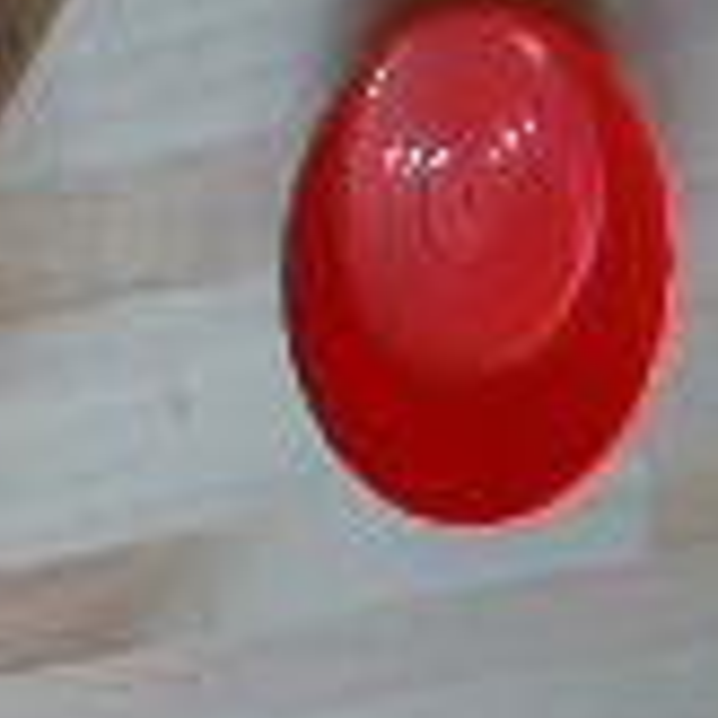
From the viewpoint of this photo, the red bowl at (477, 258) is 36 cm away.
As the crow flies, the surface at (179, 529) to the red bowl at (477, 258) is 14 cm.
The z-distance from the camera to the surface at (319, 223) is 34 cm.
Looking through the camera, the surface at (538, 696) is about 43 cm away.
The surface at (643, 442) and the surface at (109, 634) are 21 cm apart.
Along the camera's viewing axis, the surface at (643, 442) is 38 cm out.
